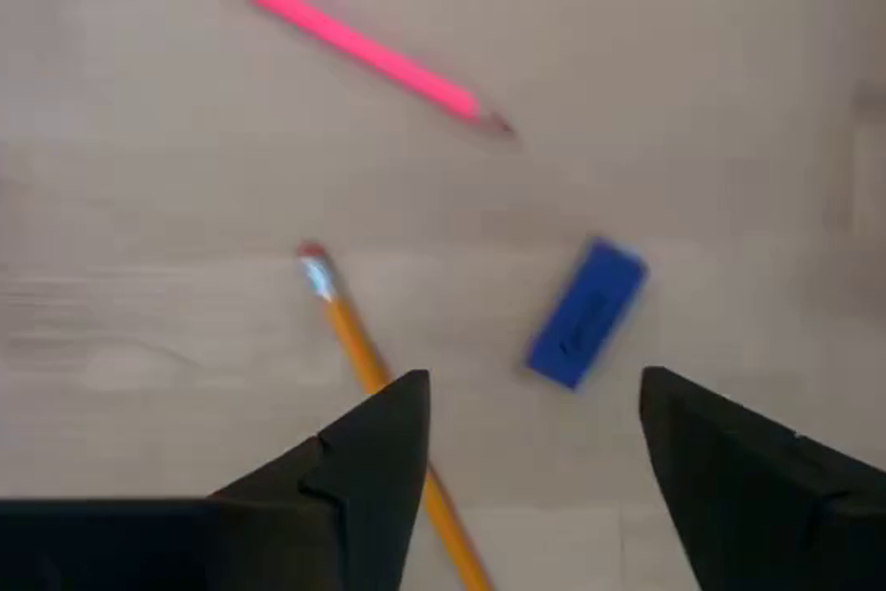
Q: Question for the scene: gripper goes 100 mm ahead in its facing direction — is the orange pencil @ 465,557 still beyond it?
A: no
Q: What forward advance puts the fingertips level with the blue eraser @ 609,276? Roughly is fine.
A: 74 mm more.
Q: Is the orange pencil @ 465,557 leftward or rightward of the gripper?
A: Left.
Q: Could you work out how far sideways the hand needs to shift to line up with the blue eraser @ 609,276? Roughly is fine.
A: About 32 mm to the right.
